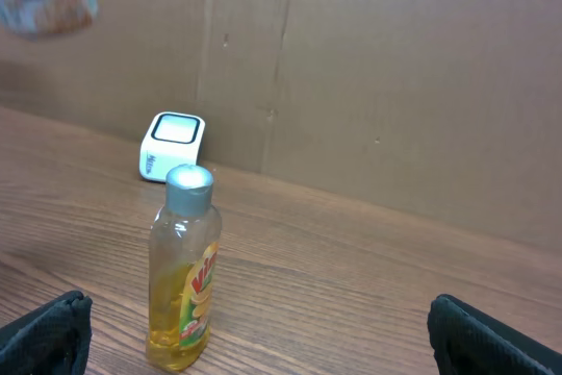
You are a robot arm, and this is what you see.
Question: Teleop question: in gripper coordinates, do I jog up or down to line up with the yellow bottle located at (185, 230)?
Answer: Down.

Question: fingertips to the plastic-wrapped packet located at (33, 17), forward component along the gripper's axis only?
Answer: ~16.4 centimeters.

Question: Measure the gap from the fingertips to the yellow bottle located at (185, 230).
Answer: ~13.8 centimeters.

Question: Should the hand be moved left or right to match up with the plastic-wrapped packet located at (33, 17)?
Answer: Left.

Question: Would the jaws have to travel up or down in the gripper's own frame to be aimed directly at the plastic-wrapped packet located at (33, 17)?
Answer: Up.

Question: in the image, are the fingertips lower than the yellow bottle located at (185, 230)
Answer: Yes.

